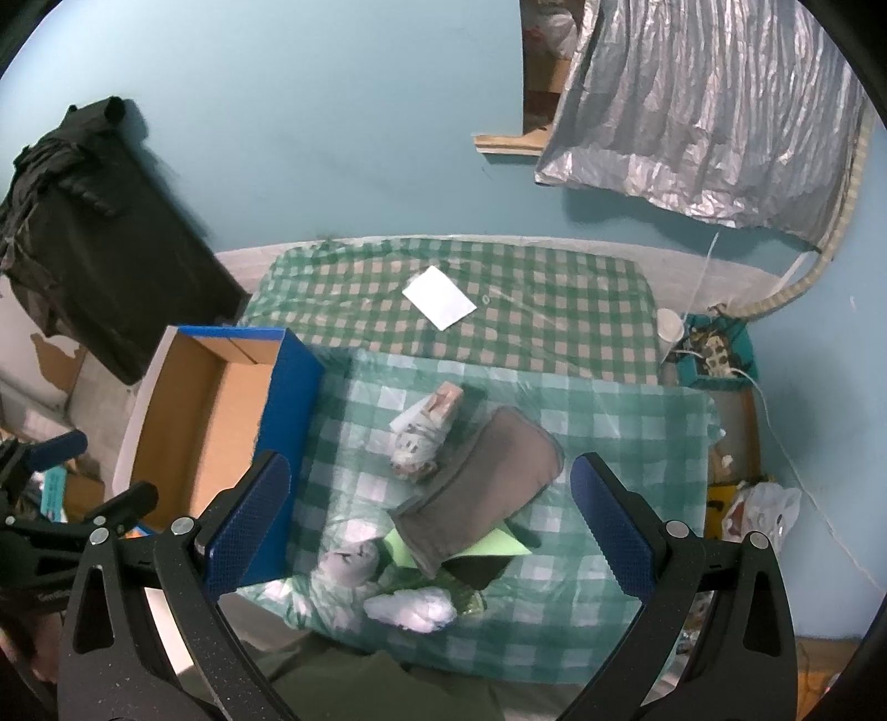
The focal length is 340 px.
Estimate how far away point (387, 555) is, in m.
0.348
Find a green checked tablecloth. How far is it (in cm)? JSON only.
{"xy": [609, 422], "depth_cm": 37.8}
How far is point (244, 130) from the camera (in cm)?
61.9
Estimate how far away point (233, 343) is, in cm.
43.8
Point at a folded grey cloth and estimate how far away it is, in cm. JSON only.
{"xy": [482, 488], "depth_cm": 32.8}
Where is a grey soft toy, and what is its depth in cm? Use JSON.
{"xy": [349, 560], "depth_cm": 31.2}
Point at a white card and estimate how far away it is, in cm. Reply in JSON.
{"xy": [441, 297], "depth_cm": 88.0}
